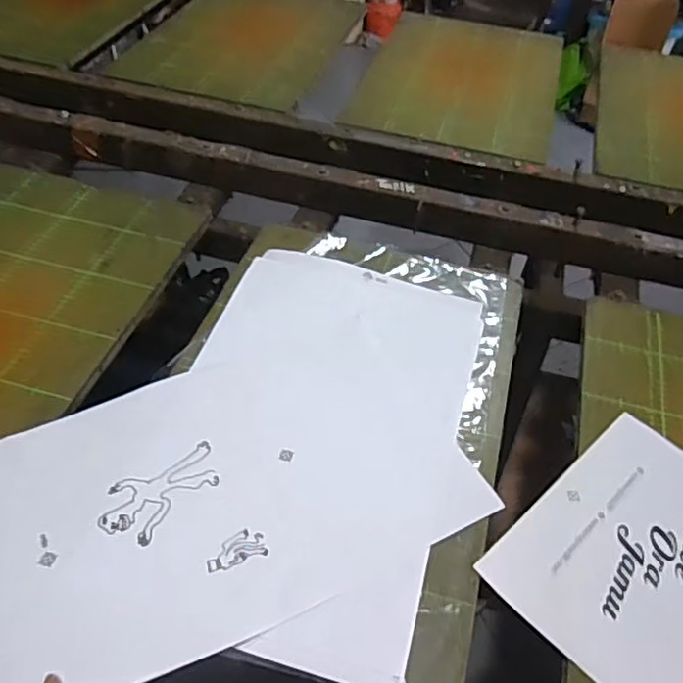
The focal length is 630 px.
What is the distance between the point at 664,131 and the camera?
3.991 ft

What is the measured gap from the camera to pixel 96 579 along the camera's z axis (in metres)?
0.576

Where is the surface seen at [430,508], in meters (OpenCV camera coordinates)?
(0.093, 0.174, 0.642)

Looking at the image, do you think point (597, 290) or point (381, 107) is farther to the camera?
point (381, 107)

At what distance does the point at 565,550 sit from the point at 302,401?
0.328 meters

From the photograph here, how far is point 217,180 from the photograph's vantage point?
1023 millimetres

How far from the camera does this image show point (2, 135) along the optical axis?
3.715 feet

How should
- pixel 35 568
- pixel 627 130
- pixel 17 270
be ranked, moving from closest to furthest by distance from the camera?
pixel 35 568 < pixel 17 270 < pixel 627 130

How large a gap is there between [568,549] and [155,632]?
40.5cm

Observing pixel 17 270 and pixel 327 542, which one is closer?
pixel 327 542

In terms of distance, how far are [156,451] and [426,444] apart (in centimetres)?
29.7

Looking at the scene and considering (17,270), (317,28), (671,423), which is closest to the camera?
(671,423)

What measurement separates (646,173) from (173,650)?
1050 millimetres

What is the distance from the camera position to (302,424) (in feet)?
2.338

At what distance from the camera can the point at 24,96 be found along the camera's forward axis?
1.195m

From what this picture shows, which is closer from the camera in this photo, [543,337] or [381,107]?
[543,337]

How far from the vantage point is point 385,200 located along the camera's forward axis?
0.957 metres

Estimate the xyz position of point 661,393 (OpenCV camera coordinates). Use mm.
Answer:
(400, 66, 771)

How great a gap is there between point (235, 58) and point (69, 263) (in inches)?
27.18

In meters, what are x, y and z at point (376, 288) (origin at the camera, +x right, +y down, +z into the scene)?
(0.049, -0.071, 0.865)

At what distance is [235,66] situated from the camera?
4.347 ft

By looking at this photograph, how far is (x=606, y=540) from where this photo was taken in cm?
63.0

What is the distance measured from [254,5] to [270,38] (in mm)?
170
